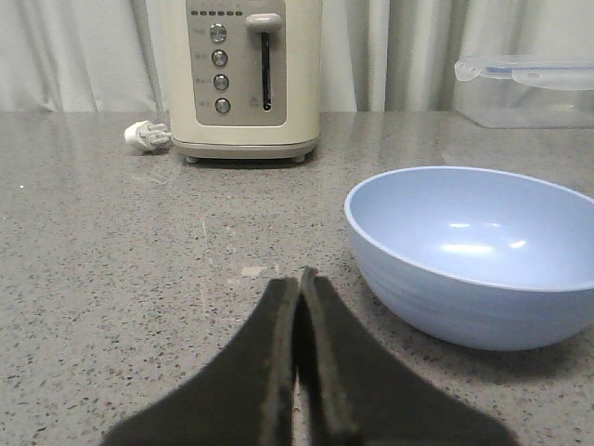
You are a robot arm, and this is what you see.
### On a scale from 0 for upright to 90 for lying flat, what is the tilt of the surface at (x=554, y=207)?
approx. 13°

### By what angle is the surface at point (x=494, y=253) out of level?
approx. 36°

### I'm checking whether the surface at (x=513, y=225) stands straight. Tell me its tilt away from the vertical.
approx. 24°

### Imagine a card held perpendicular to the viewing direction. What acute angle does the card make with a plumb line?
approx. 27°

